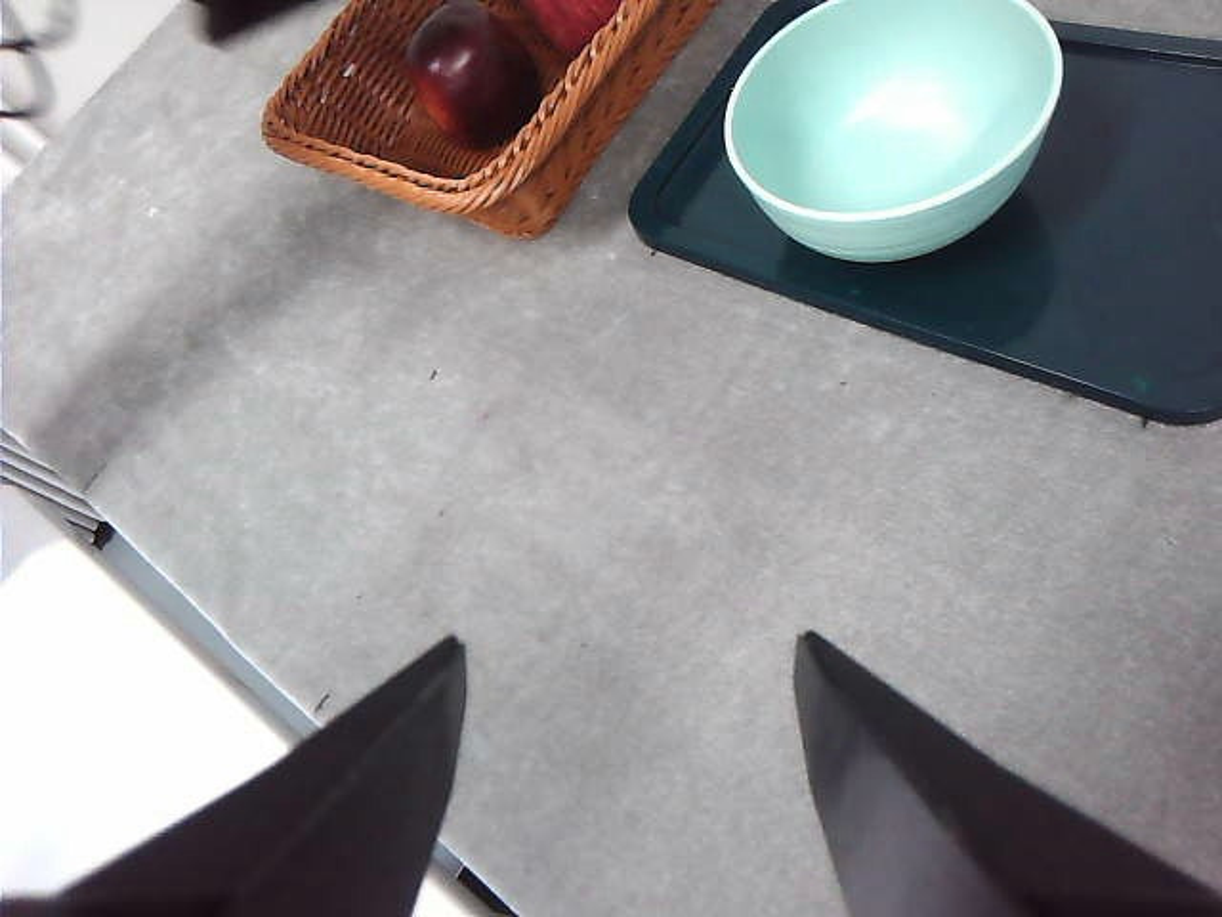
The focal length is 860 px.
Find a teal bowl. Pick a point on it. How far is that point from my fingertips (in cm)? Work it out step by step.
Where the fingertips would meet: at (633, 662), depth: about 12.3 cm
Teal bowl: at (888, 119), depth: about 37.4 cm
Forward = object depth - fingertip depth = 37.4 - 12.3 = 25.1 cm
Right of the fingertips: about 11.2 cm
Down from the fingertips: about -17.5 cm
Total distance = sqrt(forward^2 + right^2 + down^2) = sqrt(25.1^2 + 11.2^2 + (-17.5)^2) = 32.6 cm
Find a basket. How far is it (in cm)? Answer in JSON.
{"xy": [346, 115], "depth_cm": 48.8}
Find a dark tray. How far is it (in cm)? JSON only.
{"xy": [1083, 291], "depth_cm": 31.8}
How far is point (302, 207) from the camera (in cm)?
52.4
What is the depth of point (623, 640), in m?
0.324
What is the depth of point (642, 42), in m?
0.427
